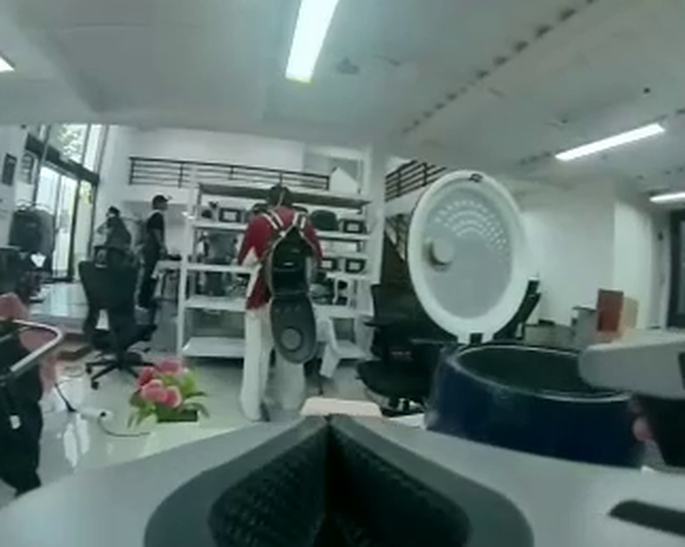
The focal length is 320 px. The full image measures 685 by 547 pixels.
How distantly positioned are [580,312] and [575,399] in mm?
5289

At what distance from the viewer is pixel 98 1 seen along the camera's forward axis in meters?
1.463

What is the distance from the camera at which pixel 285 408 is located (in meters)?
2.291

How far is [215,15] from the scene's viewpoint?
1834mm

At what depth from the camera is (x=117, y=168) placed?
3993 mm

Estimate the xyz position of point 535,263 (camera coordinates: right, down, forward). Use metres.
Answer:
(3.370, -0.151, 5.145)

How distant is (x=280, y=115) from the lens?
138.73 inches

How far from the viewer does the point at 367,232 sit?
3.606 meters

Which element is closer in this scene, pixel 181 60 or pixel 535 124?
pixel 181 60

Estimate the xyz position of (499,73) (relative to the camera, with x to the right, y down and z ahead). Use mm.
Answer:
(1403, -1757, 2394)

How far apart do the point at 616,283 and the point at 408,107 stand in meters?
4.146

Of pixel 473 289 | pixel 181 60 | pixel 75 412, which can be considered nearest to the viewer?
pixel 473 289

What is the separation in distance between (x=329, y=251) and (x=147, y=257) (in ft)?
7.713

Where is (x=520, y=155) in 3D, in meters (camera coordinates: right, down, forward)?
(2.598, -1.691, 4.169)

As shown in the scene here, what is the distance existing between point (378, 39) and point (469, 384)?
8.897 feet

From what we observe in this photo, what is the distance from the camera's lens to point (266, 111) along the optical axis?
3385 mm

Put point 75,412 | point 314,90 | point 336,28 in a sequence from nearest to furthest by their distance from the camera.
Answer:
point 75,412 → point 336,28 → point 314,90

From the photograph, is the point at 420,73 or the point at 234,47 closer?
the point at 234,47

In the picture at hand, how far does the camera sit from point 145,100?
2.967 meters

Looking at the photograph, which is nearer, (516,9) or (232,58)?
(516,9)

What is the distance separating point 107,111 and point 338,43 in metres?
2.699

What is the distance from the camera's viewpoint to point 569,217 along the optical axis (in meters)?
4.648

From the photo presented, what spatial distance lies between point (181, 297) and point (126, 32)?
2.393 meters
